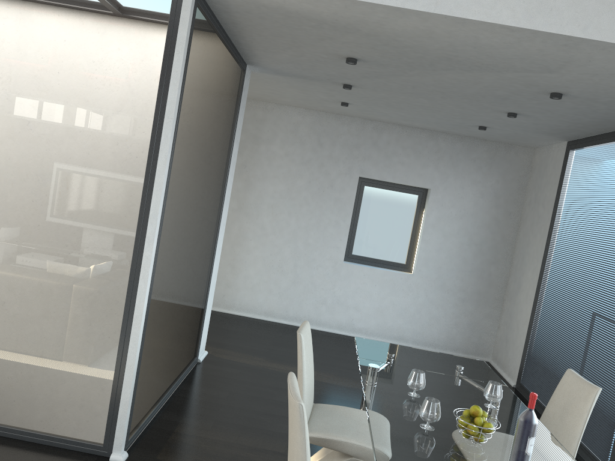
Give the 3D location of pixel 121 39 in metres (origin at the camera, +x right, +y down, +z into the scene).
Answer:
(-1.02, -1.04, 2.91)

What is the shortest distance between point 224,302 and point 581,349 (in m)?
4.07

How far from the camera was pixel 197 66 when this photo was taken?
3221 millimetres

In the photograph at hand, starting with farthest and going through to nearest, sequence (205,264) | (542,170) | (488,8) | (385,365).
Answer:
1. (542,170)
2. (205,264)
3. (385,365)
4. (488,8)

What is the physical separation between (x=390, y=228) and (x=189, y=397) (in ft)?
12.0

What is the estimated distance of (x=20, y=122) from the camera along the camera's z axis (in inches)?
117

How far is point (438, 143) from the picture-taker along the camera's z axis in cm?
655

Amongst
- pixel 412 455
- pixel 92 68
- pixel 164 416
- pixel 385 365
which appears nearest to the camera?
pixel 412 455

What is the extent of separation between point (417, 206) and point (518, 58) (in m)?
3.72

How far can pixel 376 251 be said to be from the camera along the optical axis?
22.6ft

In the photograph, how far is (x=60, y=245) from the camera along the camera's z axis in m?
3.00

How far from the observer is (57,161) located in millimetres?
2971

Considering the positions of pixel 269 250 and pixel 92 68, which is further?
pixel 269 250

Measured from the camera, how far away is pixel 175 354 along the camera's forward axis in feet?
13.0

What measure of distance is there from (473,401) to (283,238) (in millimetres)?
4079

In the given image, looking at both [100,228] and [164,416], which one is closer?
[100,228]

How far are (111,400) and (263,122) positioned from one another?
14.1ft

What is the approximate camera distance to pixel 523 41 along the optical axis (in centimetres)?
286

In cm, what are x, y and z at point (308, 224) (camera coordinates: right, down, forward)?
(1, -7, 669)

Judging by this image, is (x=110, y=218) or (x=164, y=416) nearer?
(x=110, y=218)

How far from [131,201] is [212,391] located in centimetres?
196

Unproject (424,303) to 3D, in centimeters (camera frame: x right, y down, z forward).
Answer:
(147, 92, 669)

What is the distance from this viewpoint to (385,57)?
3656 millimetres
